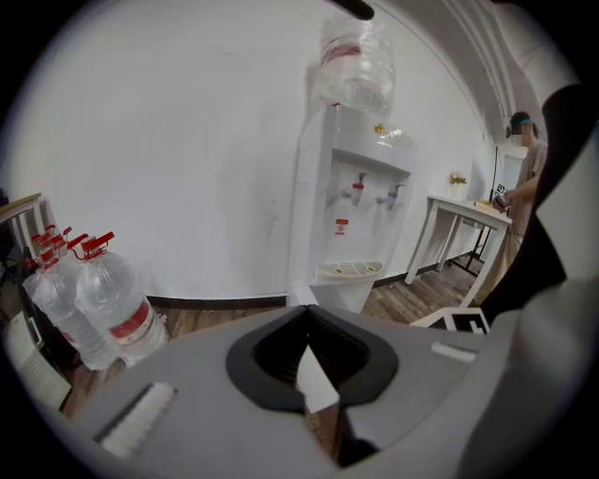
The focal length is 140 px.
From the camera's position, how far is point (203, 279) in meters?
0.578

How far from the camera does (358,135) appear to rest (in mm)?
250

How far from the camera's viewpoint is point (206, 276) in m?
0.577

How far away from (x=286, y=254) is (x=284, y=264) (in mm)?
56

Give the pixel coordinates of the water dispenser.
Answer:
(348, 215)

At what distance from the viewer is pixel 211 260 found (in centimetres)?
55.7

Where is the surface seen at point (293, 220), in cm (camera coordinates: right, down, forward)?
(-3.2, -7.2, 55.3)

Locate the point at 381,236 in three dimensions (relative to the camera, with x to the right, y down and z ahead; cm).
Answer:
(24.3, -0.7, 39.6)

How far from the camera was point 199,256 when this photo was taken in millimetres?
536

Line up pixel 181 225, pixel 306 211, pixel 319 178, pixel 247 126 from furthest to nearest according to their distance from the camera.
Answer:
pixel 181 225 > pixel 247 126 > pixel 306 211 > pixel 319 178

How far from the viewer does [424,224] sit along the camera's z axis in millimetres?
897

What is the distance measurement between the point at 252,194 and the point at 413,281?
4.687ft

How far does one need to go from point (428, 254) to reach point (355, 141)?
1437 millimetres

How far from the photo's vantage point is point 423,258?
1.088 metres

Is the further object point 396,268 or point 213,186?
point 396,268

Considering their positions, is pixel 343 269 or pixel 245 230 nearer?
pixel 343 269

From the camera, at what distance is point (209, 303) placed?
627mm

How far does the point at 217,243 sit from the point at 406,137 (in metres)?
0.735
